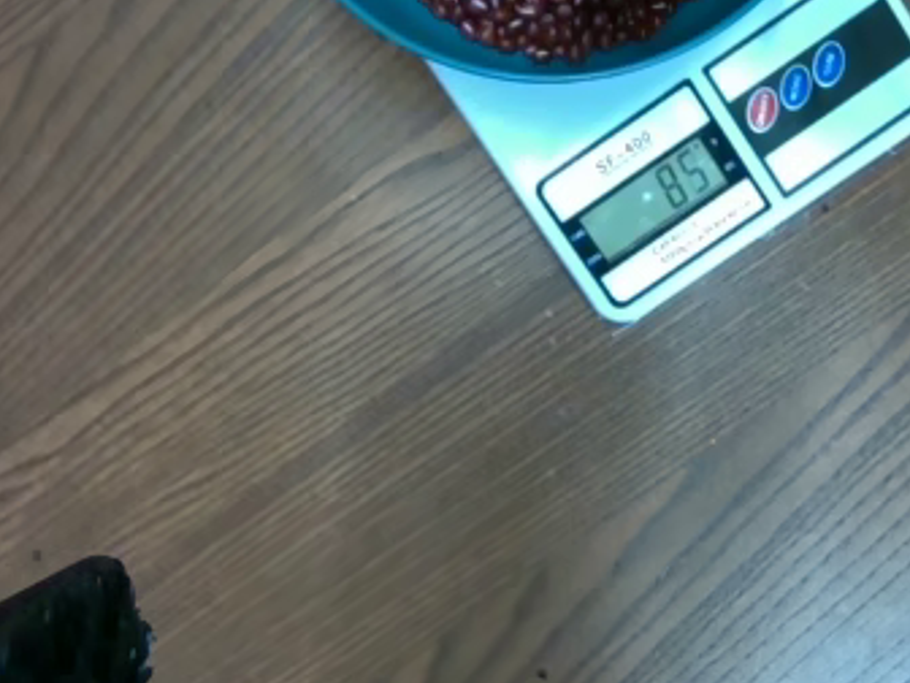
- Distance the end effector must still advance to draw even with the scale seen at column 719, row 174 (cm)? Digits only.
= 24
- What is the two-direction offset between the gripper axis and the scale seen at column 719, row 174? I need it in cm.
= 5 right; 3 down
